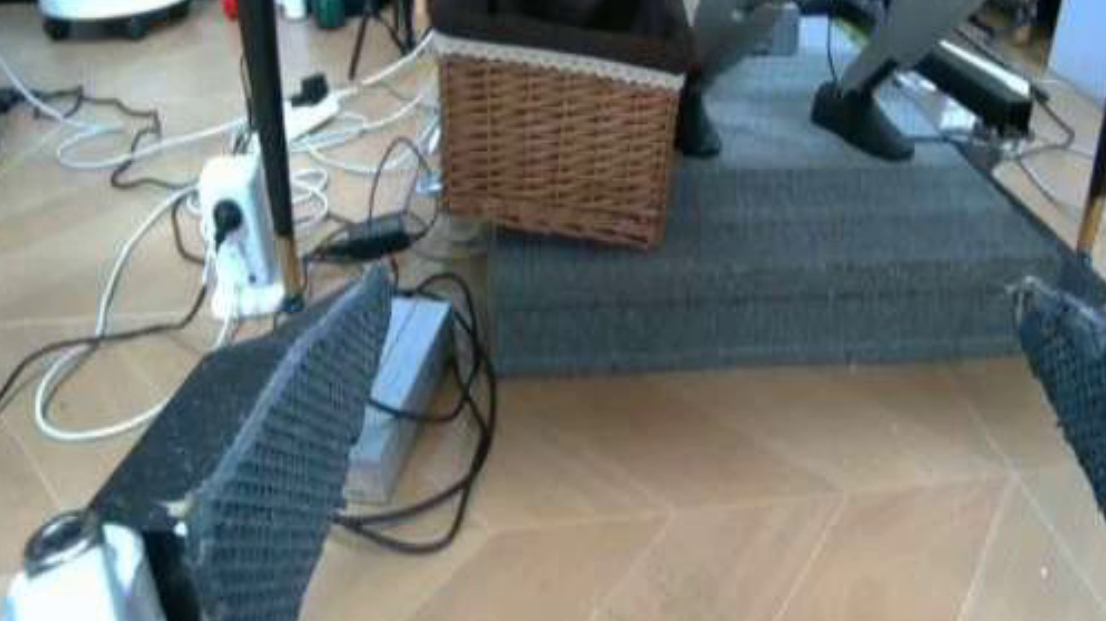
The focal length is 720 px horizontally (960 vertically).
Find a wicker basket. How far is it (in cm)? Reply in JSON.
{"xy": [557, 141], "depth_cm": 91.2}
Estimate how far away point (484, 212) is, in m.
0.95
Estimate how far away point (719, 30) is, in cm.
106.4
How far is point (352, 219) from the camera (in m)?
1.29
